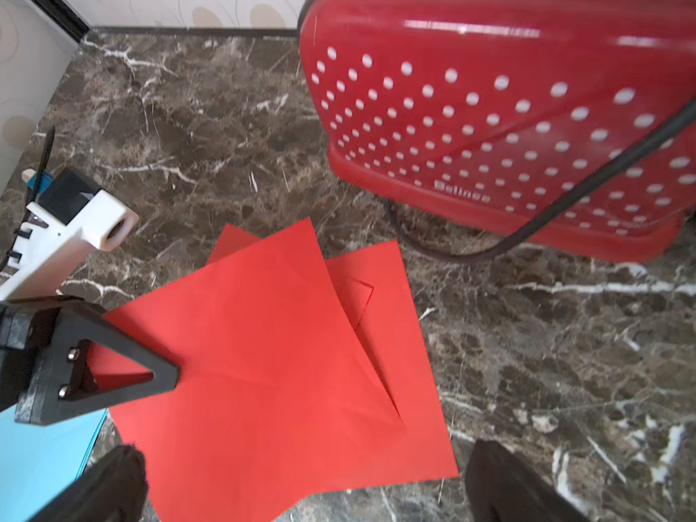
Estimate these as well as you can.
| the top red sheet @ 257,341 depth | 236 millimeters. |
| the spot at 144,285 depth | 398 millimeters. |
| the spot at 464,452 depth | 284 millimeters. |
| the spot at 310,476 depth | 257 millimeters. |
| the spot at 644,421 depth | 269 millimeters. |
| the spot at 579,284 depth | 301 millimeters. |
